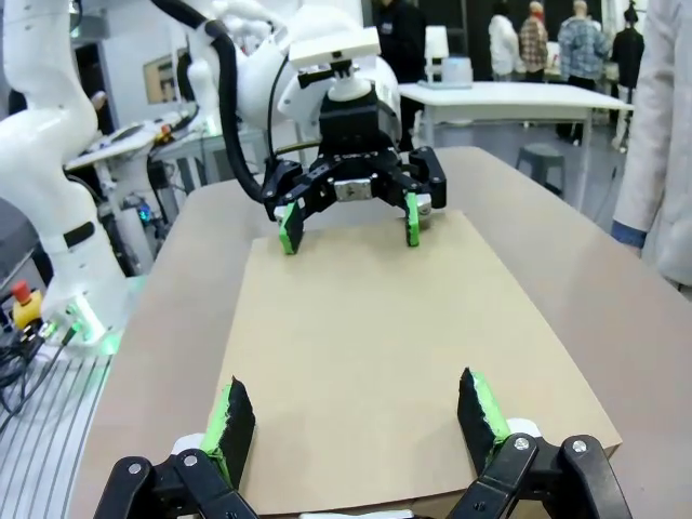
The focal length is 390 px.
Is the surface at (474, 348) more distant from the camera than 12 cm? yes
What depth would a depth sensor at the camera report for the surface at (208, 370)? 32.3 cm
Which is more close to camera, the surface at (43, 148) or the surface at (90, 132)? the surface at (43, 148)
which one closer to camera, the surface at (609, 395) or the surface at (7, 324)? the surface at (609, 395)
